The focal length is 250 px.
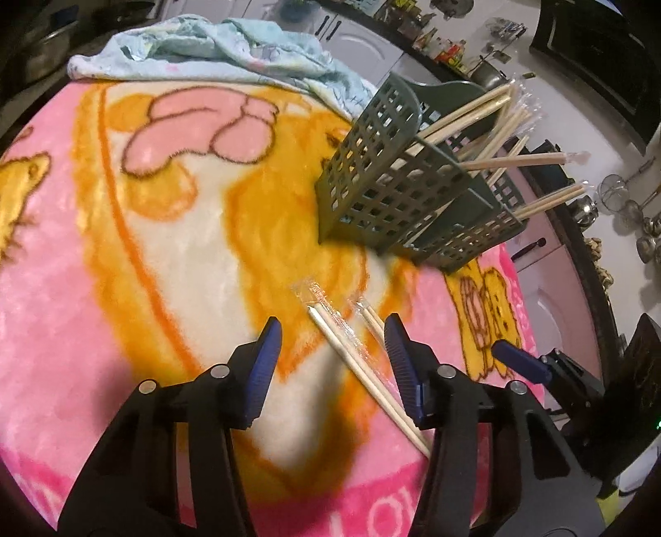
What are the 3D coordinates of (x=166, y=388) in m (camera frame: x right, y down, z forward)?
(-0.058, 0.044, 0.068)

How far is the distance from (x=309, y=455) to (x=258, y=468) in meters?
0.031

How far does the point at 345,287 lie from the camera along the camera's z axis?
7.38 inches

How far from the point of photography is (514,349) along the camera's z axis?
14.7cm

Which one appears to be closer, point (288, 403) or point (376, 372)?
point (288, 403)

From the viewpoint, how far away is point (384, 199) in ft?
0.563

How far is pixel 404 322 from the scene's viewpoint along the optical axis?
20.1 cm

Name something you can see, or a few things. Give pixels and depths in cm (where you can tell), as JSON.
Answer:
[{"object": "crumpled light blue cloth", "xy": [215, 49]}, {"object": "dark green mesh utensil basket", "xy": [396, 193]}, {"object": "blanket", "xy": [123, 256], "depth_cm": 11.4}]

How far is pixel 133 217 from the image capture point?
12.6 centimetres

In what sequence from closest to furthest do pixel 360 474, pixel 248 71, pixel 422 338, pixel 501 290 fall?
pixel 360 474, pixel 422 338, pixel 248 71, pixel 501 290

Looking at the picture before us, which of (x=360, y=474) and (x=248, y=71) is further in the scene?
(x=248, y=71)

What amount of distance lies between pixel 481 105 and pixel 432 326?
0.202 metres

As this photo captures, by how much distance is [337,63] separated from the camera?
0.362 meters

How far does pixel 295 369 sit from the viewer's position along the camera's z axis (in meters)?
0.140

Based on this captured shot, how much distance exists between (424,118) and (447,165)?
71 mm

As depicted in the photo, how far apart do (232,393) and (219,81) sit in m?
0.329

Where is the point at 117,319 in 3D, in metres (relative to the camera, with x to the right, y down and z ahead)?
(-0.114, 0.030, 0.098)

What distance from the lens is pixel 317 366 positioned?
0.148m
